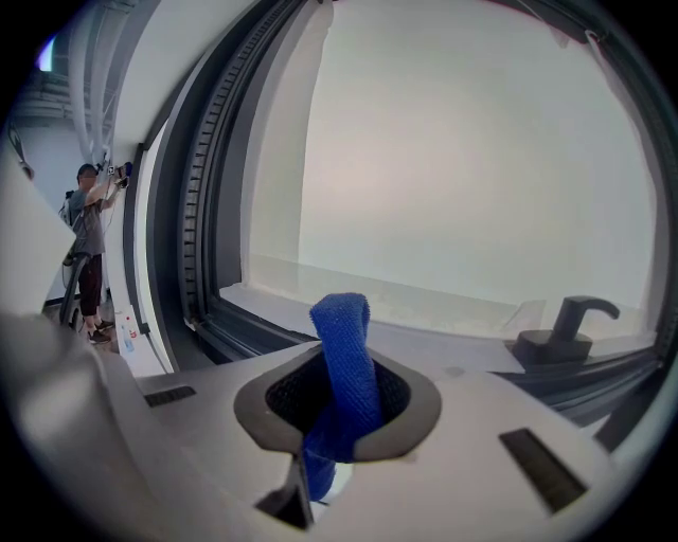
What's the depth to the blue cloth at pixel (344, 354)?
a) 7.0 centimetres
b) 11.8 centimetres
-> a
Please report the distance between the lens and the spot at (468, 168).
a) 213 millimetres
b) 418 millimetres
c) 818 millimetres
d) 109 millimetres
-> d
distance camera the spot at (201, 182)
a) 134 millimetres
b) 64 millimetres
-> a
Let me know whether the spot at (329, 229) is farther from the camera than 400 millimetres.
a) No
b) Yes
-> a
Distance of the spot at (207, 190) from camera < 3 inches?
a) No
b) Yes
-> a
